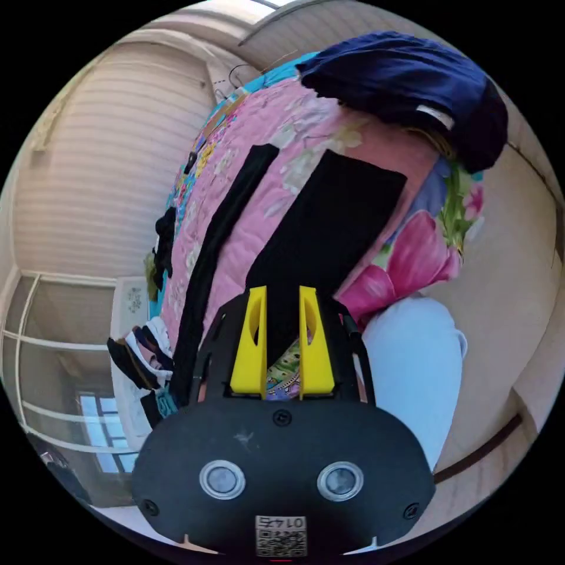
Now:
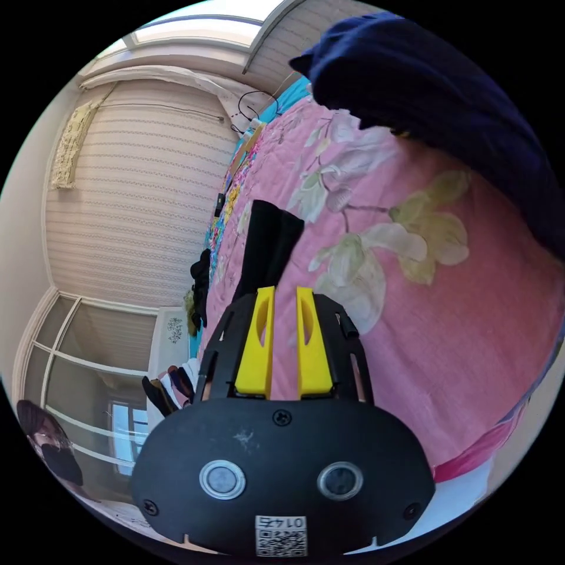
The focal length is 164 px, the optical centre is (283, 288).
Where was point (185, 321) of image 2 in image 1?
[144, 289]
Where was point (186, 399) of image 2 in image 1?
[152, 354]
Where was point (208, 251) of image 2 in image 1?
[172, 208]
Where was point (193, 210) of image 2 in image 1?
[161, 173]
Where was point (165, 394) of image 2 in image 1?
[131, 351]
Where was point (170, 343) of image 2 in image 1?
[130, 313]
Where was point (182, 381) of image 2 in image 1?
[146, 337]
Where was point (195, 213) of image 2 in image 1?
[163, 175]
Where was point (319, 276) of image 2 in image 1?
[287, 172]
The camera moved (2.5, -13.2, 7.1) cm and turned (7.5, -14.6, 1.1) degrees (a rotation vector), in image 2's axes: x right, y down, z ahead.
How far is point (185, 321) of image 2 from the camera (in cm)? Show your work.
Same point in image 1: (144, 289)
Lens distortion: too large to triangulate
Depth ~ 166.1 cm
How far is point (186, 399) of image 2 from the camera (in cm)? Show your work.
Same point in image 1: (152, 354)
Lens distortion: too large to triangulate
Depth ~ 59.0 cm
